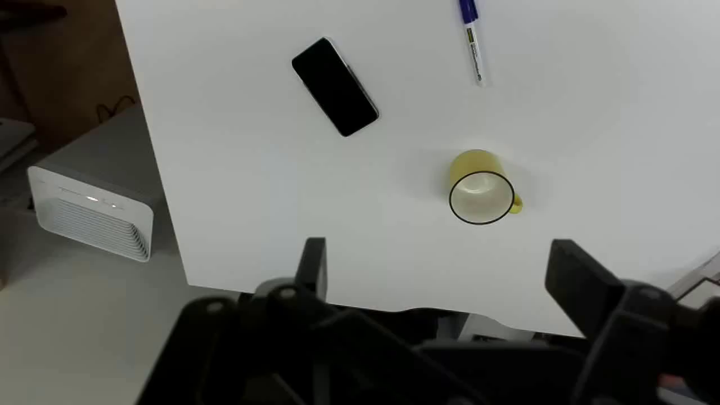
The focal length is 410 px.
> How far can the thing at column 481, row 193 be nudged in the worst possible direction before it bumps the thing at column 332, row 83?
138 mm.
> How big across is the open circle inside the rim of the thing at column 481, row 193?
97 mm.
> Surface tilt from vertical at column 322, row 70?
89 degrees.
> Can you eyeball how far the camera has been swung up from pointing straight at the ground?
34 degrees.
